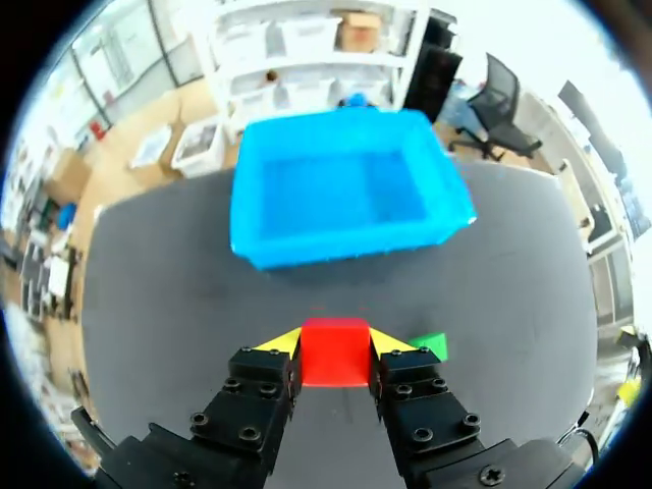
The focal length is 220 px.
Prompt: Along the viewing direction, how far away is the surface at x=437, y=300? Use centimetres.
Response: 22.5 cm

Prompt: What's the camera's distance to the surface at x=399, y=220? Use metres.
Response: 0.255 m

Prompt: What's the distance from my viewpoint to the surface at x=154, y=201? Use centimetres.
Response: 24.8 cm

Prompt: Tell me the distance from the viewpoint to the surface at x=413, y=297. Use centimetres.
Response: 22.5 cm

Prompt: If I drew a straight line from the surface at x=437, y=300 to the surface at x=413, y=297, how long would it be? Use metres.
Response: 0.032 m

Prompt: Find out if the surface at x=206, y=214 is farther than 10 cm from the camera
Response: yes

